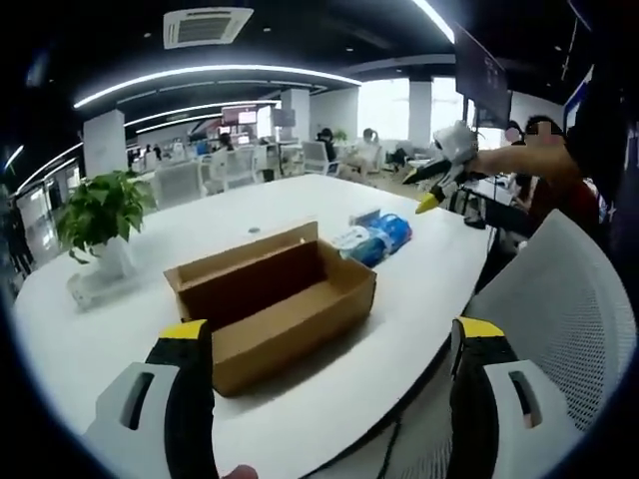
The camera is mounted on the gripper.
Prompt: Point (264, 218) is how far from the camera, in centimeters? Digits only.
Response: 74.6

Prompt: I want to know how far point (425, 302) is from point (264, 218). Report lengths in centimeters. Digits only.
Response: 59.9

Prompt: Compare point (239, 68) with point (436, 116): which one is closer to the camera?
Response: point (239, 68)

